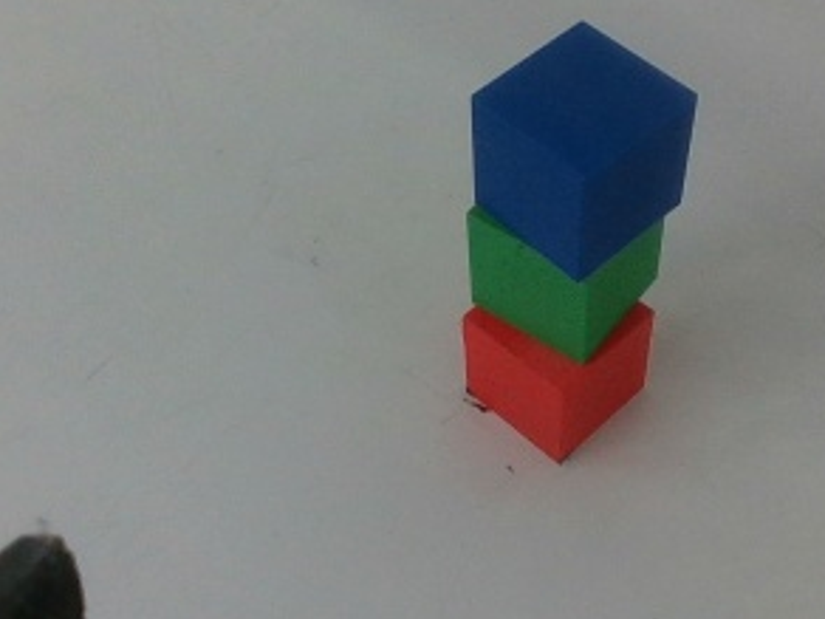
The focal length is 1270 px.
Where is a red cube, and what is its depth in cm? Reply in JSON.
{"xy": [552, 394], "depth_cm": 45.0}
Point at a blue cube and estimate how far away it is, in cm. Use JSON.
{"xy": [583, 114], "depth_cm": 37.9}
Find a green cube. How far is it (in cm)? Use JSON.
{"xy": [563, 309], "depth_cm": 41.8}
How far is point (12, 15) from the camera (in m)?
0.66
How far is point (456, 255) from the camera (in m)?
0.55
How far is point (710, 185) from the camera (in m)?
0.56
